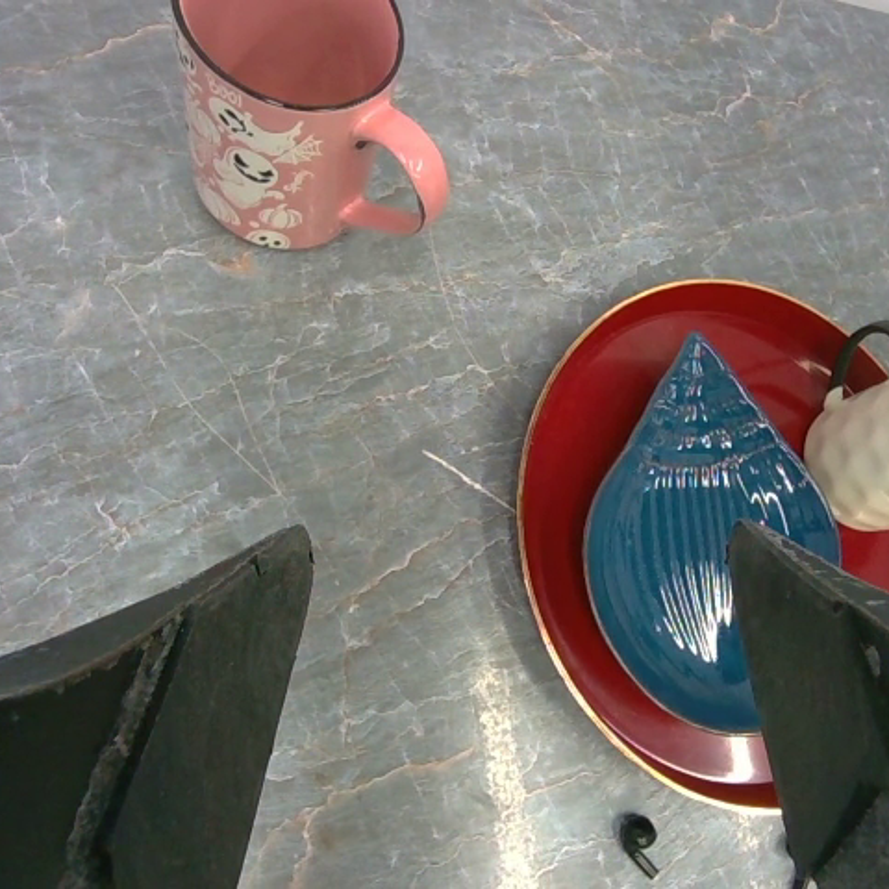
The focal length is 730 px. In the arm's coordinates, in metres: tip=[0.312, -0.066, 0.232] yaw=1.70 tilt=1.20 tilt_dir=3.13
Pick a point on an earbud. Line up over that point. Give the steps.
Earbud: at (638, 834)
Spot straight below the gripper: (371, 614)
Gap right in the image ≈ 0.138 m
Gap up in the image ≈ -0.106 m
Image right, in the arm's axes = (cos(yaw), sin(yaw)) = (cos(1.70), sin(1.70)) = (-0.129, 0.992)
Image up, in the arm's axes = (-sin(yaw), cos(yaw)) = (-0.992, -0.129)
Move = gap right × image right + gap up × image up = 0.138 × (-0.129, 0.992) + (-0.106) × (-0.992, -0.129) = (0.087, 0.151) m
Target = tip + move = (0.312, -0.066) + (0.087, 0.151) = (0.399, 0.085) m
Distance to move = √(0.087² + 0.151²) = 0.174 m
Already lined up (within 0.02 m)? 0.174 ≥ 0.02, so no
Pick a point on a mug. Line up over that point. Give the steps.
Mug: at (287, 78)
Spot straight below the gripper: (371, 614)
Gap right in the image ≈ -0.063 m
Gap up in the image ≈ 0.245 m
Image right, in the arm's axes = (cos(yaw), sin(yaw)) = (cos(1.70), sin(1.70)) = (-0.129, 0.992)
Image up, in the arm's axes = (-sin(yaw), cos(yaw)) = (-0.992, -0.129)
Move = gap right × image right + gap up × image up = -0.063 × (-0.129, 0.992) + 0.245 × (-0.992, -0.129) = (-0.235, -0.094) m
Target = tip + move = (0.312, -0.066) + (-0.235, -0.094) = (0.077, -0.160) m
Distance to move = √((-0.235)² + (-0.094)²) = 0.253 m
Already lined up (within 0.02 m)? 0.253 ≥ 0.02, so no
